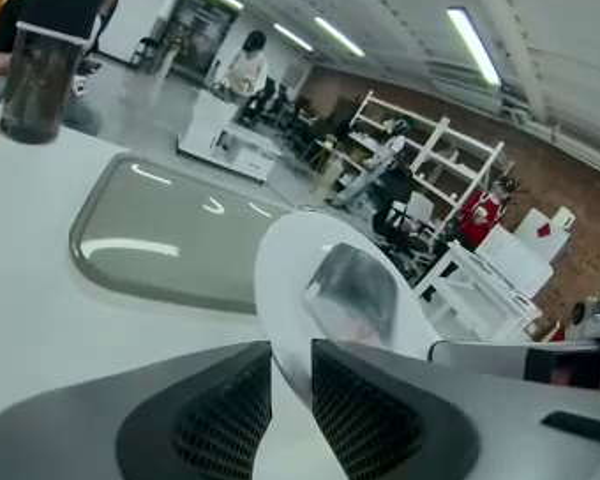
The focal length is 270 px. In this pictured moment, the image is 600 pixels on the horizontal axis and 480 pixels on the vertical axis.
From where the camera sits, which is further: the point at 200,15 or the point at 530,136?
the point at 200,15

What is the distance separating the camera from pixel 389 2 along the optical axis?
8.981ft

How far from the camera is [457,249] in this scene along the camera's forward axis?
4.839ft

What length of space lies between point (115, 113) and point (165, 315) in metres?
2.962

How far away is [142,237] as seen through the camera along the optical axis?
24.1 centimetres

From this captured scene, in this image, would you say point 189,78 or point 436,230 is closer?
point 436,230

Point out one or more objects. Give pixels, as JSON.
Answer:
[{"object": "plate", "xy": [292, 267]}]

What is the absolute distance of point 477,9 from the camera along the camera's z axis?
1902 mm

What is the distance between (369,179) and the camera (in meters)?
3.452

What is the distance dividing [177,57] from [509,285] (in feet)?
20.167

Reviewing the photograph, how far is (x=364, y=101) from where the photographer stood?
454.0cm

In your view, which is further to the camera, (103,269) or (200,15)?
(200,15)

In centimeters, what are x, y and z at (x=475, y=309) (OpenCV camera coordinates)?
(102.4, 42.9, 141.2)

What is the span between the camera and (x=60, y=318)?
0.476ft

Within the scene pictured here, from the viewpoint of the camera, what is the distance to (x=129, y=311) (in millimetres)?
185

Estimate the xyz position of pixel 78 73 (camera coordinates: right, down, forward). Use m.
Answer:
(-1.062, -0.766, 0.892)

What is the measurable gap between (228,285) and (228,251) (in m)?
0.054

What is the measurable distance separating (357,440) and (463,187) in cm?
428.9
